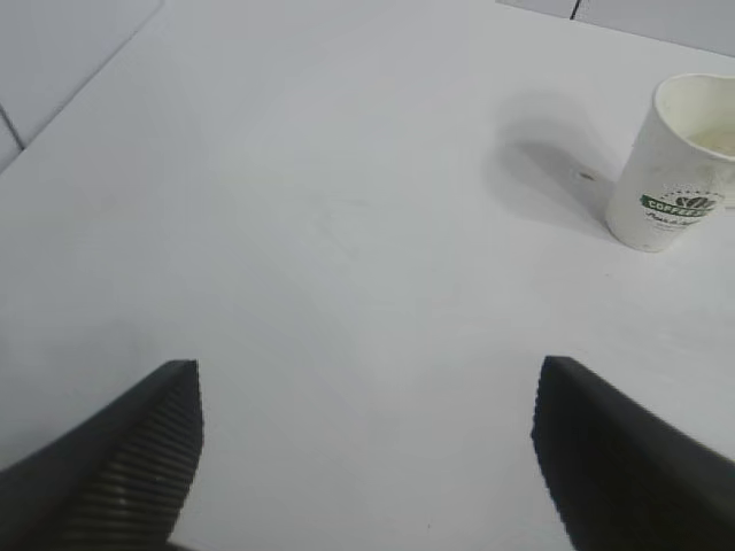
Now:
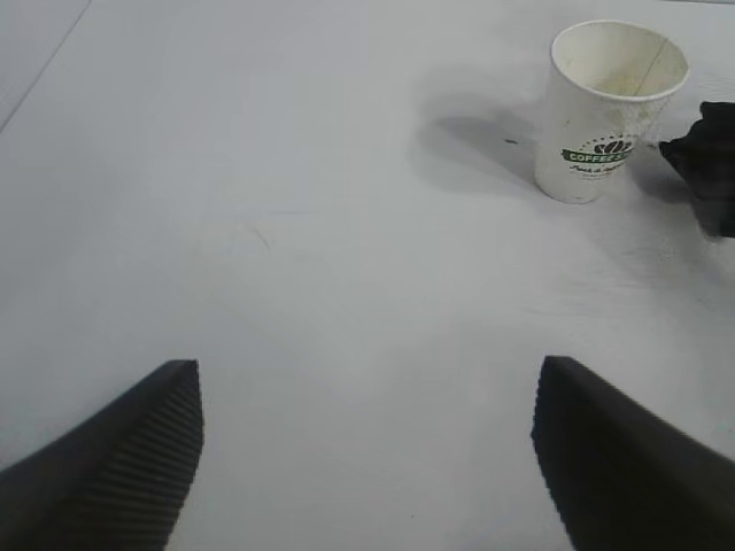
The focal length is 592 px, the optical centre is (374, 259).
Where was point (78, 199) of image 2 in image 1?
[159, 153]
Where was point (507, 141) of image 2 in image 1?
[583, 176]
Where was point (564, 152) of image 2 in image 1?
[644, 197]
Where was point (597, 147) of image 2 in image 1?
[680, 199]
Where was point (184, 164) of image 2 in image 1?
[263, 139]
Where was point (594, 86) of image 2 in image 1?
[690, 138]
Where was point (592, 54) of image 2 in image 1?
[691, 105]
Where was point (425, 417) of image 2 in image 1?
[455, 432]
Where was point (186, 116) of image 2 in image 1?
[273, 93]
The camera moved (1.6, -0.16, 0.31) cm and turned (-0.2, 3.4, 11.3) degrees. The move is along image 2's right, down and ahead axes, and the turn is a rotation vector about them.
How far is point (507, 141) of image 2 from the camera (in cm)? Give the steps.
In image 1: (583, 176)
Lens distortion: small
Corrected for the turn = (583, 176) rotated by (0.2, -3.4, -11.3) degrees = (525, 140)
Shift in x = 525 - 507 = 18 px
Pixels from centre = 525 - 374 = 151 px
Depth = (focal length * move right - pixels from centre * move ahead) / shift = (592 * 1.6 - 151 * 0.31) / 18 = (947.2 - 46.81) / 18 = 900.39 / 18 = 50.0 cm
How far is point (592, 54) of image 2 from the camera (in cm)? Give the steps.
In image 1: (691, 105)
Lens distortion: small
Corrected for the turn = (691, 105) rotated by (0.2, -3.4, -11.3) degrees = (613, 53)
Shift in x = 613 - 592 = 21 px
Pixels from centre = 613 - 374 = 239 px
Depth = (focal length * move right - pixels from centre * move ahead) / shift = (592 * 1.6 - 239 * 0.31) / 21 = (947.2 - 74.09) / 21 = 873.11 / 21 = 41.6 cm
